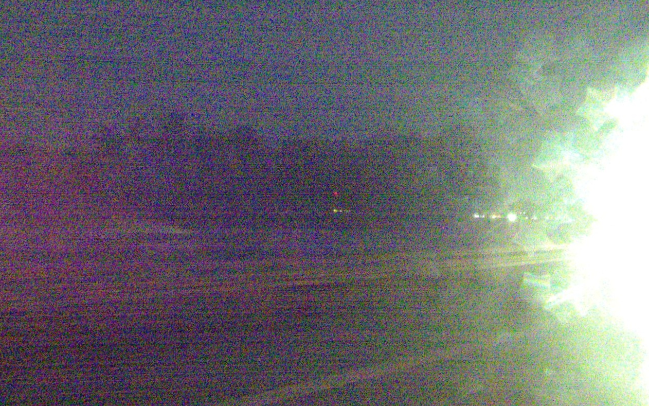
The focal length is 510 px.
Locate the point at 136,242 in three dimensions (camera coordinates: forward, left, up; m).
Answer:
(61.76, 21.87, -4.47)

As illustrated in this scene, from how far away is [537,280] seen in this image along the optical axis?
1377 cm

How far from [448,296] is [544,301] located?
2226 millimetres

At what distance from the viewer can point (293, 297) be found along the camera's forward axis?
9213 millimetres

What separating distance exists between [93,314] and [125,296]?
489 millimetres

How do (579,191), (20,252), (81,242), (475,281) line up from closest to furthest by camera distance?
(475,281)
(20,252)
(81,242)
(579,191)

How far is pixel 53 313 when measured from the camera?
24.4ft

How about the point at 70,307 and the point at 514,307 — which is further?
the point at 514,307

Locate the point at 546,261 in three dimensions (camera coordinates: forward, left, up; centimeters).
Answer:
(1648, -745, -187)

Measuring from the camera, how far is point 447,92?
2.48 meters

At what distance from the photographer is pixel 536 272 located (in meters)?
14.3

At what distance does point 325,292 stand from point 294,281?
69cm

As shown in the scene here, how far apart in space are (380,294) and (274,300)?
2514mm

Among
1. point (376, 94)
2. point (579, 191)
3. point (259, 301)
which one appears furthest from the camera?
point (579, 191)

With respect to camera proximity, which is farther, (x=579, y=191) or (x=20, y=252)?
(x=579, y=191)

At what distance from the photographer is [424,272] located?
11745mm

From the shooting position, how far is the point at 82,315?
24.1 feet

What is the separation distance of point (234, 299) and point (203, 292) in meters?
0.54

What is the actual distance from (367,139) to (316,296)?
727 centimetres

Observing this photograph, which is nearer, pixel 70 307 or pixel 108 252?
pixel 70 307

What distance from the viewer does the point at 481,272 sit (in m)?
12.7

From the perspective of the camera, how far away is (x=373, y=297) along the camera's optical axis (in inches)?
400

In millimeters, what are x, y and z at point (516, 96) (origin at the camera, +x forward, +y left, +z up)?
(2469, -948, 506)
